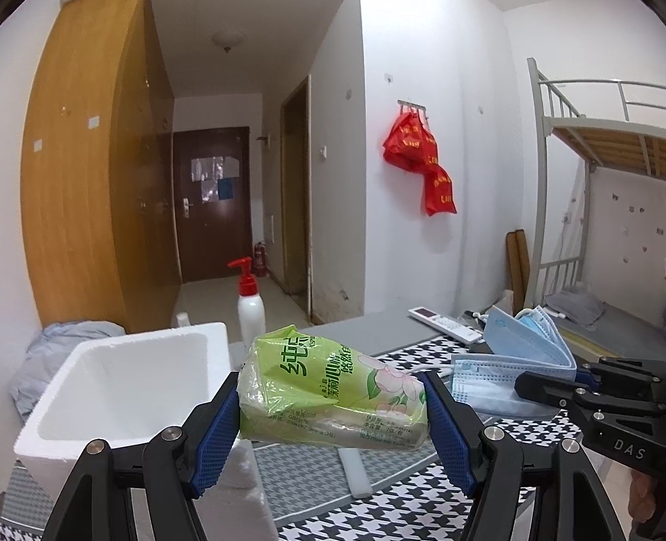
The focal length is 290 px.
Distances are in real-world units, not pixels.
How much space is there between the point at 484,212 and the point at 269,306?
205.2cm

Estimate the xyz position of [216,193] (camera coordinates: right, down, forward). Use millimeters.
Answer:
(-1515, -1035, 3452)

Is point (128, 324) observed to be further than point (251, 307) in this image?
Yes

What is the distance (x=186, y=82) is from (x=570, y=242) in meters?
4.15

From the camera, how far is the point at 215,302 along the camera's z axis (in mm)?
2842

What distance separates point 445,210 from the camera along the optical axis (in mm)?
1553

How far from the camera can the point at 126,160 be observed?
124.0 centimetres

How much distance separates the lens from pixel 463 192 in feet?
5.60

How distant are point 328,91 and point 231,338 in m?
1.93

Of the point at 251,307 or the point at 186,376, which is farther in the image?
the point at 251,307

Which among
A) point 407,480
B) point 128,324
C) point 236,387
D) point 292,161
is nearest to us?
point 236,387

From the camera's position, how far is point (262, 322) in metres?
0.39

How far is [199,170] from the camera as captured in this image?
10.792ft

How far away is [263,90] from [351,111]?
256.6 centimetres

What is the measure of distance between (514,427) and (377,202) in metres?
1.29

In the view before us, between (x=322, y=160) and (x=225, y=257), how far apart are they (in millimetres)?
2348

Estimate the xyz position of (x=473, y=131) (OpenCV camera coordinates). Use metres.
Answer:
(0.955, -0.977, 1.643)

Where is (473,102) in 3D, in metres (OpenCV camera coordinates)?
(0.974, -1.206, 1.595)

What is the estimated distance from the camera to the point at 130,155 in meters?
1.30

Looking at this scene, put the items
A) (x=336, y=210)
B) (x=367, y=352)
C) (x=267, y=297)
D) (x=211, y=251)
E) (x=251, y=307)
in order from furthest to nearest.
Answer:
1. (x=211, y=251)
2. (x=267, y=297)
3. (x=336, y=210)
4. (x=367, y=352)
5. (x=251, y=307)

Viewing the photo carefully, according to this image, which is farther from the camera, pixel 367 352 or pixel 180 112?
pixel 180 112

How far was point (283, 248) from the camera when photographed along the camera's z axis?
9.644 feet

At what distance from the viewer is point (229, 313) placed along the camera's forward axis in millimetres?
2546
